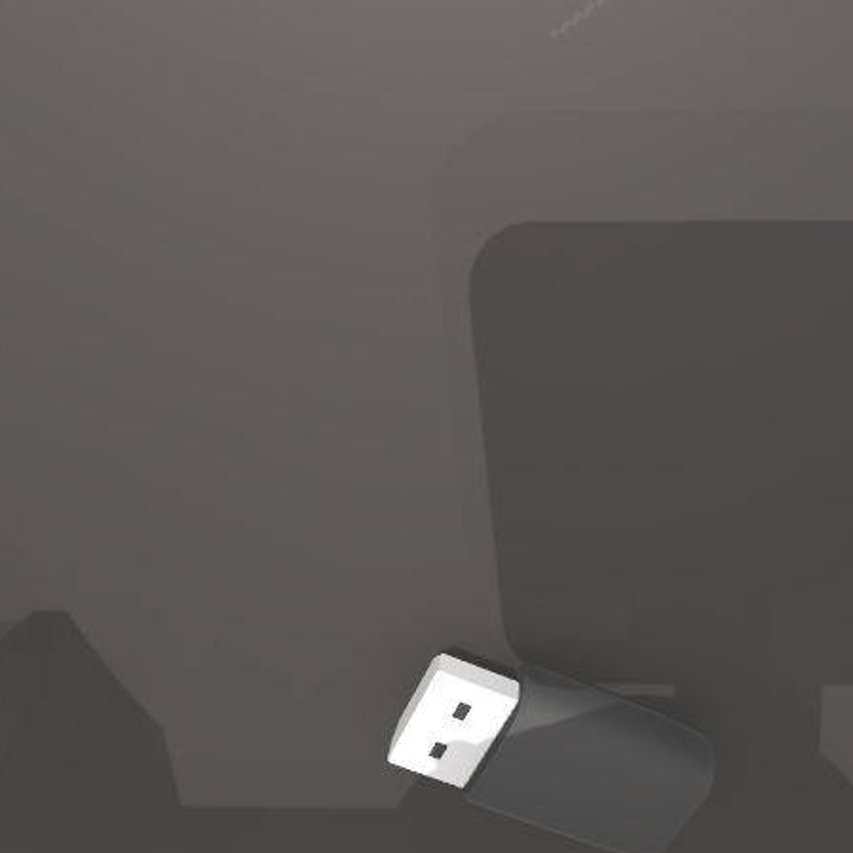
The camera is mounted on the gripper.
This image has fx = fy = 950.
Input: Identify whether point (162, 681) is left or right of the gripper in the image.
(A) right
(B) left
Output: (B)
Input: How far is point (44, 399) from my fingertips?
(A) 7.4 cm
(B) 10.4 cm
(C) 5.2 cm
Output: (C)
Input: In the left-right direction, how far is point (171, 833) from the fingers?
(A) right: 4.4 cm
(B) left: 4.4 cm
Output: (B)
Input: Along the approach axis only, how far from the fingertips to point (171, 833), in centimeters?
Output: 0.7 cm
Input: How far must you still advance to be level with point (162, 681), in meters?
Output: 0.006 m
